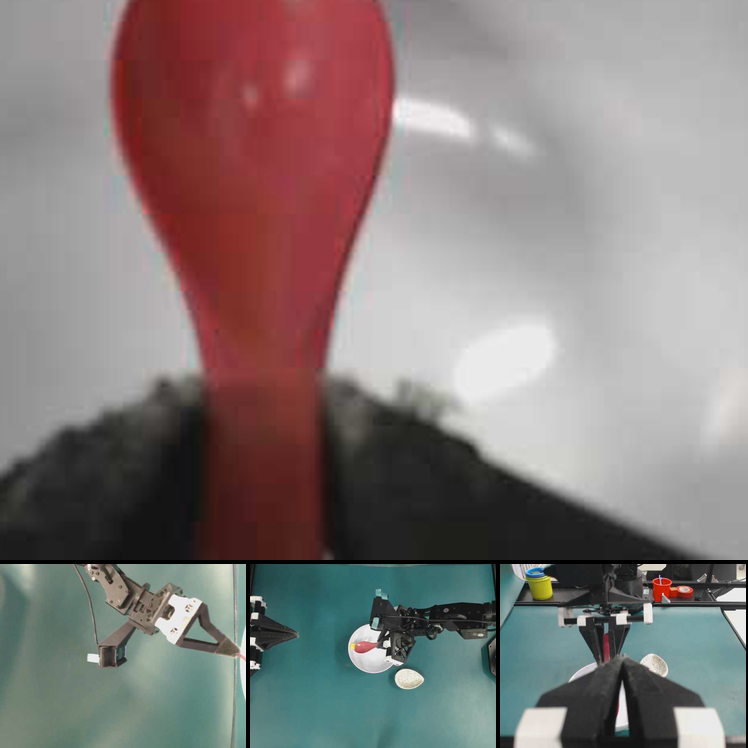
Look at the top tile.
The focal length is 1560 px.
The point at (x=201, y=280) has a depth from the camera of 172 mm.
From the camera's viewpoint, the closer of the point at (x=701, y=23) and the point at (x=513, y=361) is the point at (x=701, y=23).
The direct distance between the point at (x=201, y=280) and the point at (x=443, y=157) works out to 88 mm.
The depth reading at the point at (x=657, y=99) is 226 mm.
